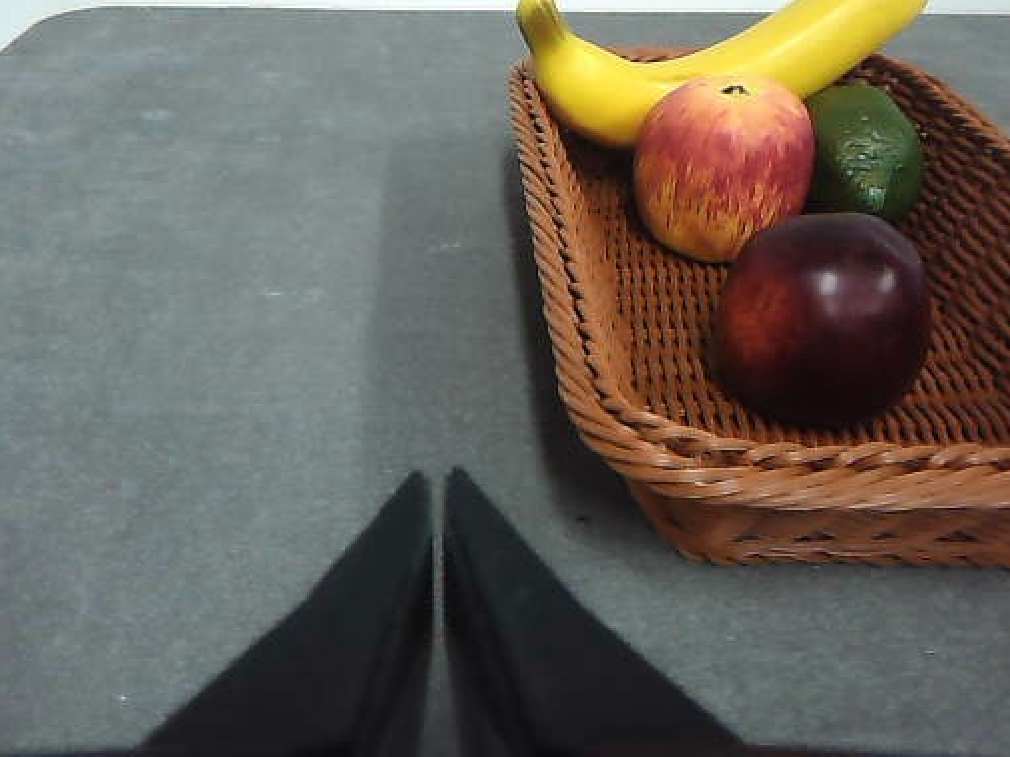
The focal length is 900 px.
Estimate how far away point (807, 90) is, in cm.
40.2
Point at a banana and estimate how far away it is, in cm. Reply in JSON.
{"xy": [746, 50], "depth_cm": 40.3}
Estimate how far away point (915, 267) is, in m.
0.269
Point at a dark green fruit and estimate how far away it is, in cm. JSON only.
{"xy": [867, 150], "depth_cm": 36.4}
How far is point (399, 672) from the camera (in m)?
0.090
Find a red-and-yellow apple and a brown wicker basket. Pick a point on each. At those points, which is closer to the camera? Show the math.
Red-and-yellow apple: pixel (724, 164), depth ≈ 34.0 cm
Brown wicker basket: pixel (582, 299), depth ≈ 25.9 cm
Comparison: 25.9 < 34.0
Answer: brown wicker basket
